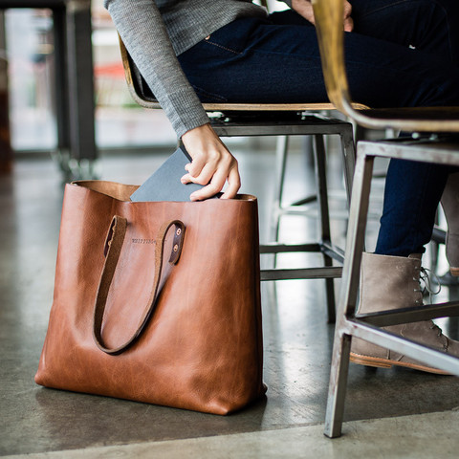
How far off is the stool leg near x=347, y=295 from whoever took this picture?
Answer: 6ft
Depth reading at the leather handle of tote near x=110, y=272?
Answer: 6ft
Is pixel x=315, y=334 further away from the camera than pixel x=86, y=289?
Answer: yes
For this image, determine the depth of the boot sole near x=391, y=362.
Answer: 7ft
